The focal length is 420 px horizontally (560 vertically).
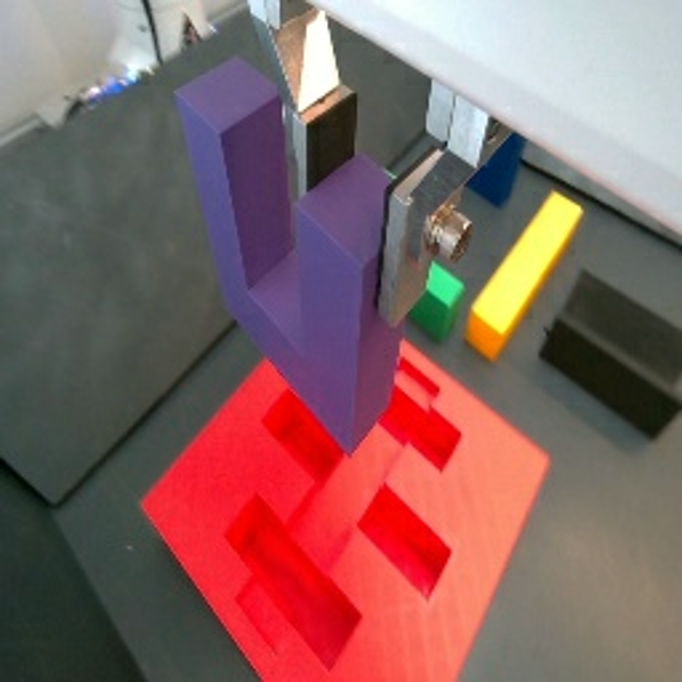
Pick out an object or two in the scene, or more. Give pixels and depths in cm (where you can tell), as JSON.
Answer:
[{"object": "red board", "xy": [467, 574], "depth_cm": 29.3}, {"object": "green block", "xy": [440, 294], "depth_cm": 42.8}, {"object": "yellow bar", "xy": [526, 273], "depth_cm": 45.1}, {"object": "black fixture", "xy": [616, 350]}]

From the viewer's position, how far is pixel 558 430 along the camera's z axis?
0.405 m

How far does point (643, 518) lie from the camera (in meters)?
0.362

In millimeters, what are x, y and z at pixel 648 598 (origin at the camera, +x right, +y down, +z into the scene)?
(254, 153, 332)

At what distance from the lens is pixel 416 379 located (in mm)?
386

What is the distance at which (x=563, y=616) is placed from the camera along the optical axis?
1.073 feet

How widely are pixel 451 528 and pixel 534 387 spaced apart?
182 millimetres

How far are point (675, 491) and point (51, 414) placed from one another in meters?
0.561

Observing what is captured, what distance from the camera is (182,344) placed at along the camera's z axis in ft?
1.421

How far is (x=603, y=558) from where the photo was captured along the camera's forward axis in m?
0.347

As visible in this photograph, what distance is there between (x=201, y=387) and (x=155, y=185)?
161 millimetres

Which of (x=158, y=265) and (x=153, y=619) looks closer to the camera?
(x=153, y=619)

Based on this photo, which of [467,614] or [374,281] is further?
[467,614]

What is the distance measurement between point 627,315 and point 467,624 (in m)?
0.318

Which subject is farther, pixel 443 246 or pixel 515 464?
pixel 515 464

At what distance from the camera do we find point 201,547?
0.303m

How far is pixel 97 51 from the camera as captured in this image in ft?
2.807

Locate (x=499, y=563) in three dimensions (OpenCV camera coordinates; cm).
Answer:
(11.9, 11.7, 29.5)
